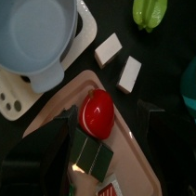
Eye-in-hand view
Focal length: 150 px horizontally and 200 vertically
[request] whether the desk near (171, 53) is farther from the viewer than the pale blue bowl near (27, 25)
True or false?
[reply] True
[request] What's the camera depth reading for the pink tray near (143, 193) in inches?
[reply] 9.5 inches or so.
[request] Guess how far the apple near (97, 113) is from the lens. Give it in inches.
[reply] It's 7.9 inches away.
[request] Which sits further from the lens, pixel (45, 155) or pixel (84, 21)?
[reply] Pixel (84, 21), I'd say.
[request] Range to pixel (87, 24) in inches?
[reply] That's 8.5 inches.
